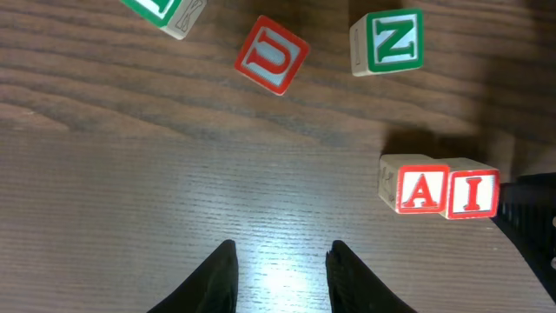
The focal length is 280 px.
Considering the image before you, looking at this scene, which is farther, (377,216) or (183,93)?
(377,216)

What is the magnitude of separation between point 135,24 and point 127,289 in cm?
18.1

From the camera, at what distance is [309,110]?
0.590ft

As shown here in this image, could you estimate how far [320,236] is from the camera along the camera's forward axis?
199mm

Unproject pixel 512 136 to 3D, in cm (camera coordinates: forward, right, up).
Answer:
(18.7, 15.5, 1.4)

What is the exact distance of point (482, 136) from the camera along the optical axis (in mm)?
186

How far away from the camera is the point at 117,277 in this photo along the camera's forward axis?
0.663 feet

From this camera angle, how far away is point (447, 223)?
199 millimetres

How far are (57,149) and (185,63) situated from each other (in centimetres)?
10.1

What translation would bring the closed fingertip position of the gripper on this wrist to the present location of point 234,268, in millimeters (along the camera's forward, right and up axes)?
(-2, -14, -3)

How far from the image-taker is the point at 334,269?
8.5 centimetres

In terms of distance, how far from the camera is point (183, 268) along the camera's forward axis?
0.20m

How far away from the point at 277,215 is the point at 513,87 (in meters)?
0.17

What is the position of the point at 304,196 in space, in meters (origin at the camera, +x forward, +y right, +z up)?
(0.192, 0.017, -0.027)

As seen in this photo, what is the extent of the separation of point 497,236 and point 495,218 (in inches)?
1.78

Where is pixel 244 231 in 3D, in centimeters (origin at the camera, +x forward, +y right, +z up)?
(19.7, -2.5, -5.2)

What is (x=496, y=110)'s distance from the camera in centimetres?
18.3

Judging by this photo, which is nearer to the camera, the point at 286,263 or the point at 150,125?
the point at 150,125

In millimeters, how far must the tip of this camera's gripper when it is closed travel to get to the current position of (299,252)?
112

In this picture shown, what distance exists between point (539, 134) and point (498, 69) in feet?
0.18

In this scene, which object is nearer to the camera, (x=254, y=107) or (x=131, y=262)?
(x=254, y=107)

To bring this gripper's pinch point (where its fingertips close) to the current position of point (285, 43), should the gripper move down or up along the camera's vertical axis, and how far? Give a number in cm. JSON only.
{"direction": "up", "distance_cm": 9.1}

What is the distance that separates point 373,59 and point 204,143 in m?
0.11

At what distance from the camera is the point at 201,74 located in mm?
173

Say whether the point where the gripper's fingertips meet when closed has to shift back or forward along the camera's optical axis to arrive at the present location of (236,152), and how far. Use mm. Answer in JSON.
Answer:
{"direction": "forward", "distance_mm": 89}
